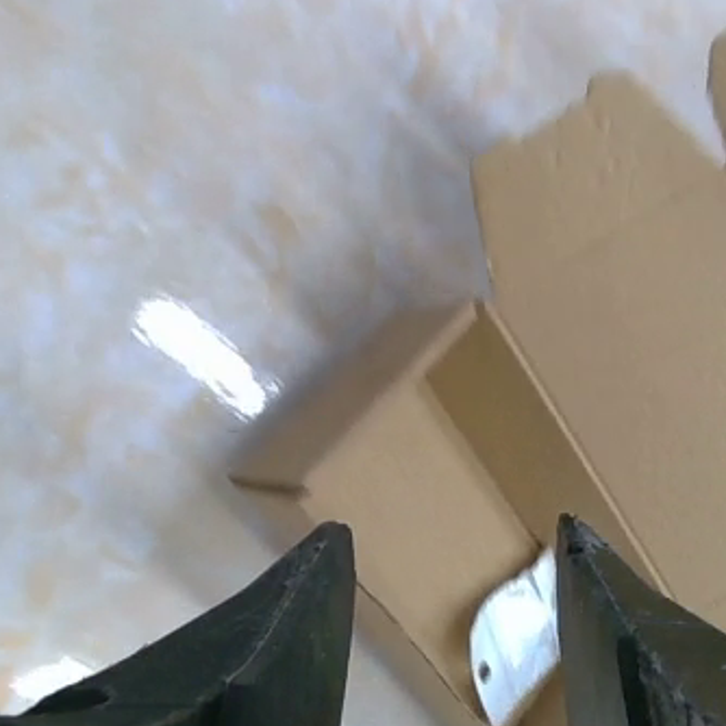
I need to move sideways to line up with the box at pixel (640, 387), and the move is 7.0 centimetres to the right.
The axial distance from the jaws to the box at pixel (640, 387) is 13.5 centimetres.
